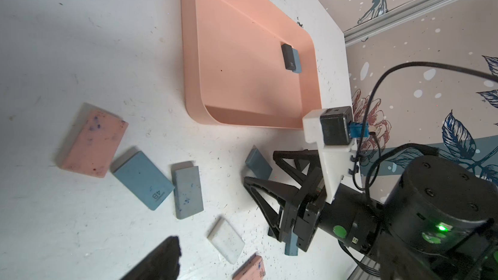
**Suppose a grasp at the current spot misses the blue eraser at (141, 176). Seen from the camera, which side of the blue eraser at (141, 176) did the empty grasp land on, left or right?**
right

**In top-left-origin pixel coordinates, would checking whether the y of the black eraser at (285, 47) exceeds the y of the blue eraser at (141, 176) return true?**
no

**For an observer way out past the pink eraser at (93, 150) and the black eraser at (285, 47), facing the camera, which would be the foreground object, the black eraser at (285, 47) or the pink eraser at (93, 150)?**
the black eraser

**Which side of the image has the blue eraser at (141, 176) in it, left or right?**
left

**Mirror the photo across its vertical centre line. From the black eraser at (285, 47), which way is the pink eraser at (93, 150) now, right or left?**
right

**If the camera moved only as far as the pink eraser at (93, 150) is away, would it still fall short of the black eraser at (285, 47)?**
yes

